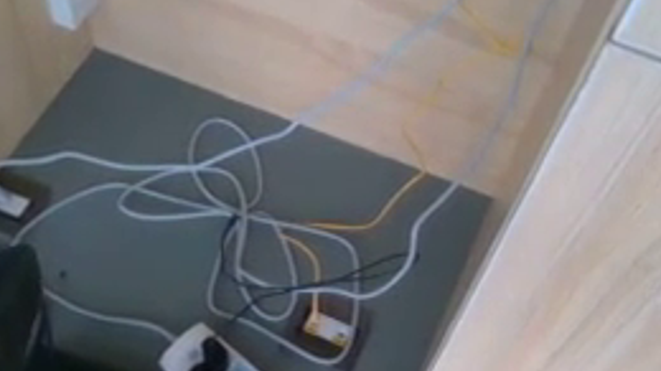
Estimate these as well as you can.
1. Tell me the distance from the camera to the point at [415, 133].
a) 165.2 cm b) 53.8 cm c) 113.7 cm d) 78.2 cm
c) 113.7 cm
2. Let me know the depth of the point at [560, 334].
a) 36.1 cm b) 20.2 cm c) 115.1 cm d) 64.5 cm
d) 64.5 cm
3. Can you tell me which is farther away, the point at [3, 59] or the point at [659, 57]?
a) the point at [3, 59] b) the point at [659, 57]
a) the point at [3, 59]
